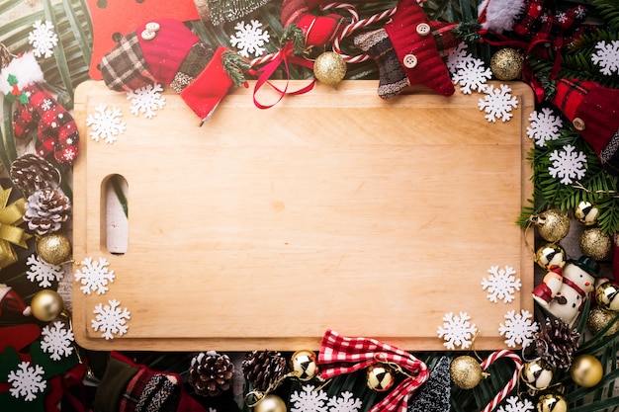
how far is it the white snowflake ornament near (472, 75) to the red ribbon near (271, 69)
19.1 cm
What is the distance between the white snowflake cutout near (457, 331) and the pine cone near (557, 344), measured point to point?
9.2 cm
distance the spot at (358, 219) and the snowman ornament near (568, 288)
20.8 cm
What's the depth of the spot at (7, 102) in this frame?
83.2 cm
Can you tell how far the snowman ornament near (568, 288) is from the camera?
80.9 cm
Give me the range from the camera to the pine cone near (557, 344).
79.1 cm
